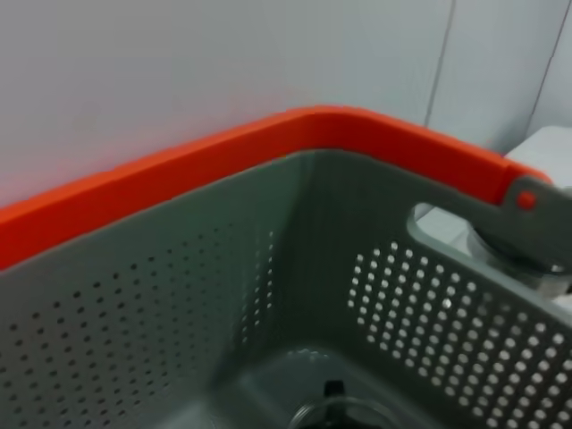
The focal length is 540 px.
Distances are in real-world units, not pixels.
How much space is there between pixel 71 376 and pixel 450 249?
218 millimetres

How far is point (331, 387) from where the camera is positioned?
14.06 inches

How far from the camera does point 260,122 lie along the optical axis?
29.6 centimetres

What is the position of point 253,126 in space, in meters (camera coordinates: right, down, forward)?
(-0.014, -0.049, 0.292)

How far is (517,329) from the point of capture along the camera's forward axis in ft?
0.986

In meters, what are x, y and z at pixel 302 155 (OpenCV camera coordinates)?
(0.013, -0.037, 0.320)

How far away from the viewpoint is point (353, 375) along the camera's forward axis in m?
0.394

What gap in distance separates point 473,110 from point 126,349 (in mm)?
441

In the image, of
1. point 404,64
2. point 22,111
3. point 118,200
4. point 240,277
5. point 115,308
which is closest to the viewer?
point 22,111

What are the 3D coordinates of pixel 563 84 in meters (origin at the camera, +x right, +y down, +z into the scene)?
(0.389, -0.185, 0.756)

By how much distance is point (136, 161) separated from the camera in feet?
0.846

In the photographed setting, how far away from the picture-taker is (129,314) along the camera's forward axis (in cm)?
28.8

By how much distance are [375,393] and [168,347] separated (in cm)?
15.2

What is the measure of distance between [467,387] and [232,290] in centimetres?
15.7

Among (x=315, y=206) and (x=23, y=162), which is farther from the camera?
(x=315, y=206)

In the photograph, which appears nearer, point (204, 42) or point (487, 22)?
point (204, 42)

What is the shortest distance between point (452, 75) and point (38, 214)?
0.393 m

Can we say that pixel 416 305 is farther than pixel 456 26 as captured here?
No

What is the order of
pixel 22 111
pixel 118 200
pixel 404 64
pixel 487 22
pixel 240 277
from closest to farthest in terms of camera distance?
pixel 22 111 < pixel 118 200 < pixel 240 277 < pixel 404 64 < pixel 487 22

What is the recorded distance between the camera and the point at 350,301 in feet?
1.234

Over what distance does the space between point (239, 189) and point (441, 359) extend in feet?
0.555

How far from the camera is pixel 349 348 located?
1.305 ft

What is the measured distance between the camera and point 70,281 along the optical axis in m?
0.251
